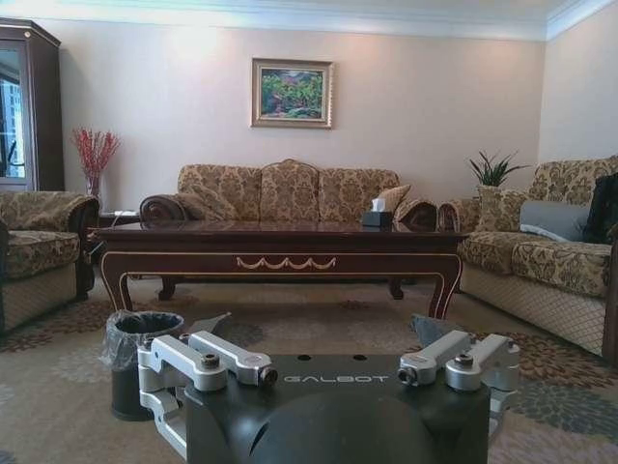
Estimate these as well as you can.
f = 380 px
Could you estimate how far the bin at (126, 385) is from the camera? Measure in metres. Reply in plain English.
It's about 1.07 m away.

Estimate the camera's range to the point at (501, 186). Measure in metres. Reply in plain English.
It's roughly 3.81 m from the lens.

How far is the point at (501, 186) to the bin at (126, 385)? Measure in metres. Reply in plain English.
Best guess: 3.83 m.

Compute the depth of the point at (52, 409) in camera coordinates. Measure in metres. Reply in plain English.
Depth: 1.14 m.

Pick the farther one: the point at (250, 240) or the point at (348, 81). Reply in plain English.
Probably the point at (348, 81).

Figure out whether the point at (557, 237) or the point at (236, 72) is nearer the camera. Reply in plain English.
Closer: the point at (557, 237)

